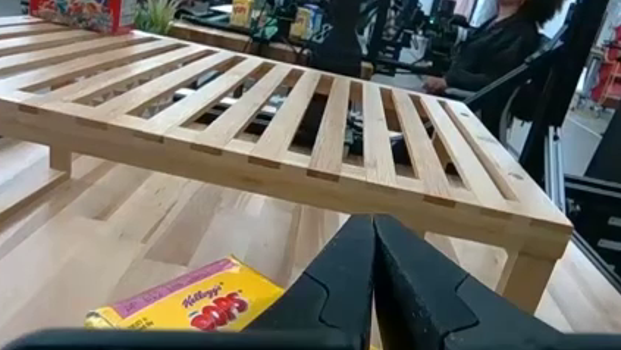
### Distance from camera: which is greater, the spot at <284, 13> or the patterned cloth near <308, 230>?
Not in this picture.

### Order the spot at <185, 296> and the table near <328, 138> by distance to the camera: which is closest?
spot at <185, 296>

